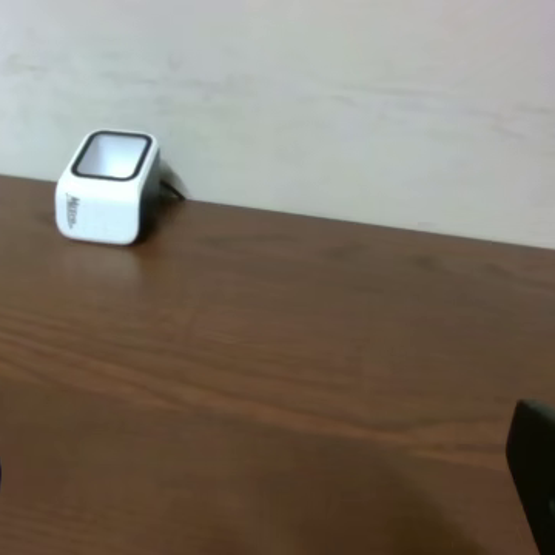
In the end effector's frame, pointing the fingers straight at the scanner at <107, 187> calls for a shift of 13.5 centimeters left and 5.4 centimeters down.
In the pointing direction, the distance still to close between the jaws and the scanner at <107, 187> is 41.2 centimeters.
